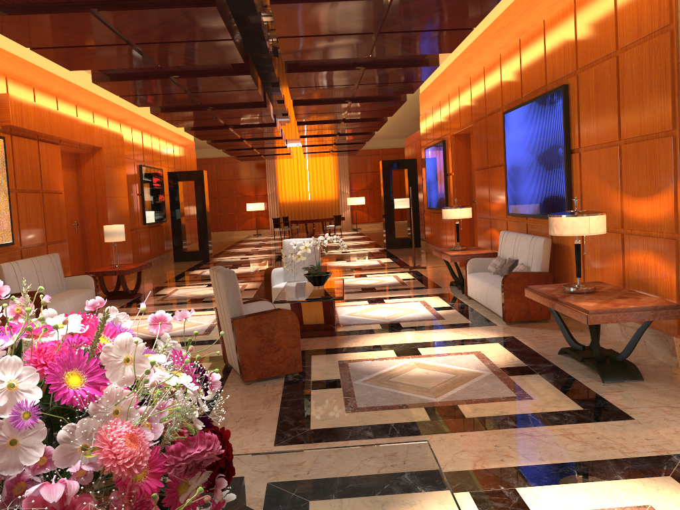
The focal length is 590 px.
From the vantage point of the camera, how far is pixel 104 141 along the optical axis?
11418 mm

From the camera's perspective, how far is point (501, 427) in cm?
374

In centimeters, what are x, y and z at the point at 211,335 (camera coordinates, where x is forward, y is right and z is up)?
(684, -149, -121)

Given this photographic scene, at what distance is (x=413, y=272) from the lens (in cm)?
1135

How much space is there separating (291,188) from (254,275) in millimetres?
15667

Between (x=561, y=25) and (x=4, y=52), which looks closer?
(x=561, y=25)

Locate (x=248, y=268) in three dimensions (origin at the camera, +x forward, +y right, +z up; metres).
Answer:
(13.67, -2.12, -0.86)

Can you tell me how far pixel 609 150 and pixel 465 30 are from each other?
6.93 feet

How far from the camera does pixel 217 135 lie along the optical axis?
15.1 metres

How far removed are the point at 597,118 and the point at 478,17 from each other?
158cm

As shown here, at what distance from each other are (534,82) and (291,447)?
5.46 m

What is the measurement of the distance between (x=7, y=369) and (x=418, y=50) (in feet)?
23.3

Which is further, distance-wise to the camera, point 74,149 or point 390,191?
point 390,191

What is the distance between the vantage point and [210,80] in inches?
328

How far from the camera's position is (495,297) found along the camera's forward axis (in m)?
6.78

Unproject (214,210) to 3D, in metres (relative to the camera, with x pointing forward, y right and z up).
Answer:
(27.73, -5.93, 1.00)

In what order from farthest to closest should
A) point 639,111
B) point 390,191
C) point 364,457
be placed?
point 390,191 → point 639,111 → point 364,457

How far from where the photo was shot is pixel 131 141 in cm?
1366

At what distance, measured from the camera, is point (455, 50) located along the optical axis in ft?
36.2

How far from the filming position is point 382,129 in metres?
23.6

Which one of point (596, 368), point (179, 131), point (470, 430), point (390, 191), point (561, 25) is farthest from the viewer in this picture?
point (179, 131)

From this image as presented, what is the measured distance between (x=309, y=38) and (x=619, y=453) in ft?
16.4
